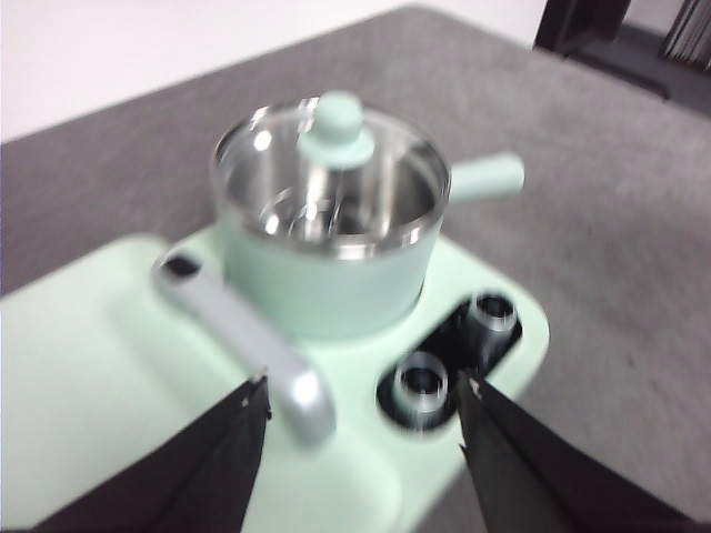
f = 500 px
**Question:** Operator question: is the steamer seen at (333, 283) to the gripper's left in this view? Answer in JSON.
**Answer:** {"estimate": true}

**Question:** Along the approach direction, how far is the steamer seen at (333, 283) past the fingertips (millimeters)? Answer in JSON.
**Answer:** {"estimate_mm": 170}

